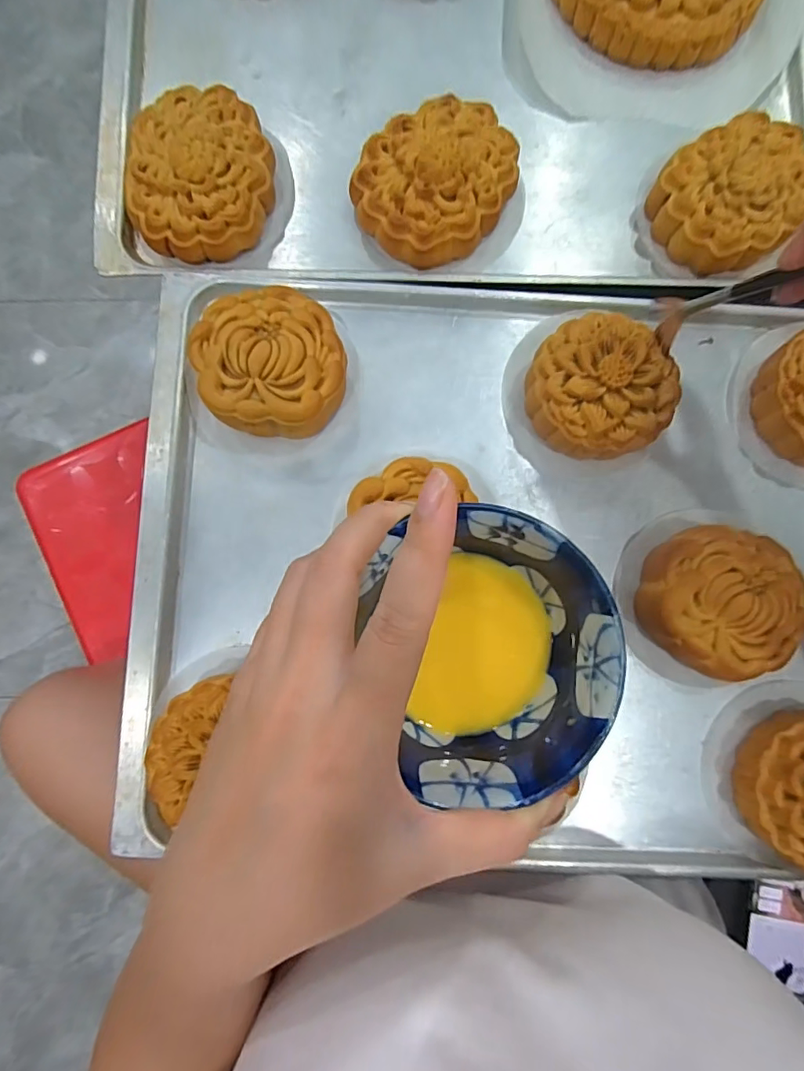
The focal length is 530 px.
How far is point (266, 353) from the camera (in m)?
0.26
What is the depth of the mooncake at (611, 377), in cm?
28.5
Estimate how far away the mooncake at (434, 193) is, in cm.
29.5
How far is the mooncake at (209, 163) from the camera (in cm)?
29.3
